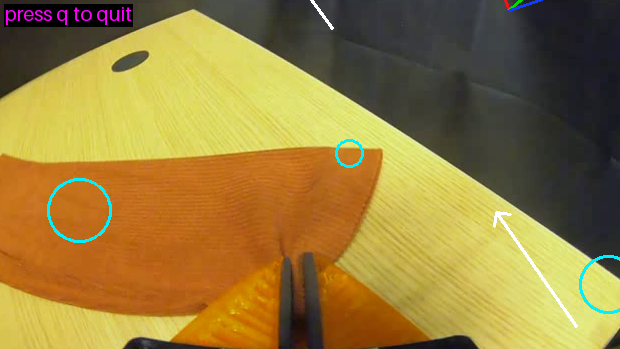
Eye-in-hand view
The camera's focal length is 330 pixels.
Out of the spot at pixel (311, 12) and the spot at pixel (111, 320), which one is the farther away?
The spot at pixel (311, 12).

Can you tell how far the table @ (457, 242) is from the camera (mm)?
Approx. 161 mm.

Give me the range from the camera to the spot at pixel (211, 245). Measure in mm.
Approx. 171 mm.

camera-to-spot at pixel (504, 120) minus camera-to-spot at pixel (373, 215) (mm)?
Approx. 334 mm.

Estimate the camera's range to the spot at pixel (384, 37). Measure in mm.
Approx. 575 mm.

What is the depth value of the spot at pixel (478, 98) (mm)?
Approx. 525 mm.

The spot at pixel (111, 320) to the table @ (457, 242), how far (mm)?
Approx. 199 mm.

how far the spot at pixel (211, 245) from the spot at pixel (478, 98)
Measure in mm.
Approx. 553 mm.

